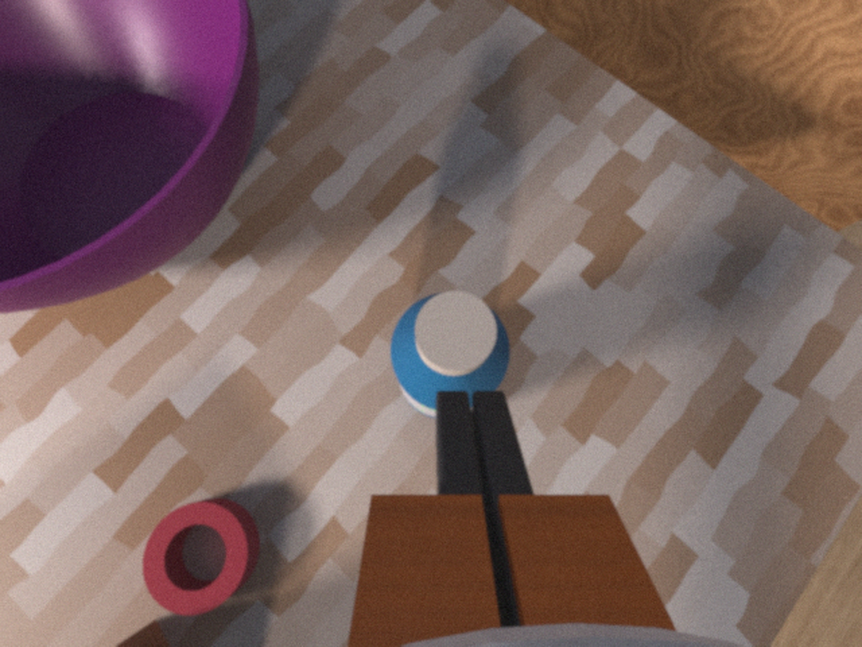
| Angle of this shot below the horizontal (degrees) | 76 degrees |
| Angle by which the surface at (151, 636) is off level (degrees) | 90 degrees |
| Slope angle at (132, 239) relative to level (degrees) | 85 degrees |
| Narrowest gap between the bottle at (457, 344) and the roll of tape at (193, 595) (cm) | 10.9 centimetres |
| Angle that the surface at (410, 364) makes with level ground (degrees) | 60 degrees |
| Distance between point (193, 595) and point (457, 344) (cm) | 19.8 centimetres |
